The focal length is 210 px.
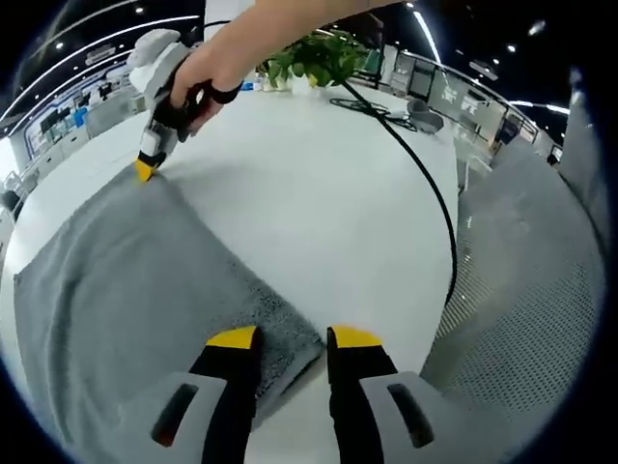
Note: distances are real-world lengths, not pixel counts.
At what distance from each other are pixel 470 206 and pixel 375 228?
21.7 centimetres

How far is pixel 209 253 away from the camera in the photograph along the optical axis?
15.6 centimetres

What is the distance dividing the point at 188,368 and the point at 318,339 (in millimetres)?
86

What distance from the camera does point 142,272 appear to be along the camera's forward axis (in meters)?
0.135

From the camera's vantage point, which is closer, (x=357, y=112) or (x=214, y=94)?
(x=214, y=94)

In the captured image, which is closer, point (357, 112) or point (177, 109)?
point (177, 109)

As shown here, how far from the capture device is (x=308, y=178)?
24.0 centimetres

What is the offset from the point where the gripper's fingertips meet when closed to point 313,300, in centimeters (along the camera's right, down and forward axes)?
(1.1, -0.5, 1.5)

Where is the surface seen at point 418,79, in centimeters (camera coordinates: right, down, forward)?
(326.0, -432.5, 374.6)

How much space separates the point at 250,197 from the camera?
8.19 inches

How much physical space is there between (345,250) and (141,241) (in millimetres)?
194

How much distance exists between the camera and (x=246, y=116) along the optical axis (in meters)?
0.414

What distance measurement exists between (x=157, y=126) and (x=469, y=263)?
0.378 meters

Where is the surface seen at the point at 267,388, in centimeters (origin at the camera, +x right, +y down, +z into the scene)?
(-1.9, 8.8, 9.3)

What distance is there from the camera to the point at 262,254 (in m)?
0.162

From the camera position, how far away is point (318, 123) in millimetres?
402

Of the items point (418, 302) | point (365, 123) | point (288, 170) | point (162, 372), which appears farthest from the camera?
point (365, 123)

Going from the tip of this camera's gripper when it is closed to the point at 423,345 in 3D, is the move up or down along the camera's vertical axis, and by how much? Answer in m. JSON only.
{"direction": "down", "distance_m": 0.031}

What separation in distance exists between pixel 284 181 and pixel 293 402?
215 millimetres

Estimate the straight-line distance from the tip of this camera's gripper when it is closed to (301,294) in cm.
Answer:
2.0

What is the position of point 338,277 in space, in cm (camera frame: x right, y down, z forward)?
(2.8, 3.3, 15.3)

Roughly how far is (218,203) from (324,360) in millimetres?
173

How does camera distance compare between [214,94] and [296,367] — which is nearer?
[296,367]

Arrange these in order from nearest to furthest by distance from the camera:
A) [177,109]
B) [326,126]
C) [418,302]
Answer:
[418,302] < [177,109] < [326,126]

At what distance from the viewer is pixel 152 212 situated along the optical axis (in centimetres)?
18.1

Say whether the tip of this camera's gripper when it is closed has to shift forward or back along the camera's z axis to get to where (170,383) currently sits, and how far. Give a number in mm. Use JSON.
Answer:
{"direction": "back", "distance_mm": 76}

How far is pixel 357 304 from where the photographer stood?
139mm
